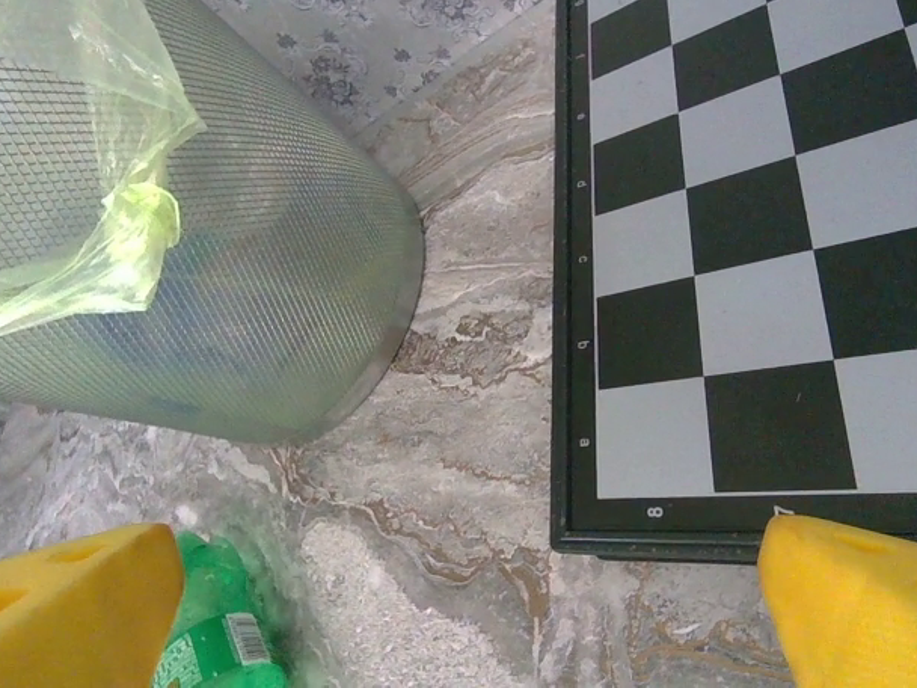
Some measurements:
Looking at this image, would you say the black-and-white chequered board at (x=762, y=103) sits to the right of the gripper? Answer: yep
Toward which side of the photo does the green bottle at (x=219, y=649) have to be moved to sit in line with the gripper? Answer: right
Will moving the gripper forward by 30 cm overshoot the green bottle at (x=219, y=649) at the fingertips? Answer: yep
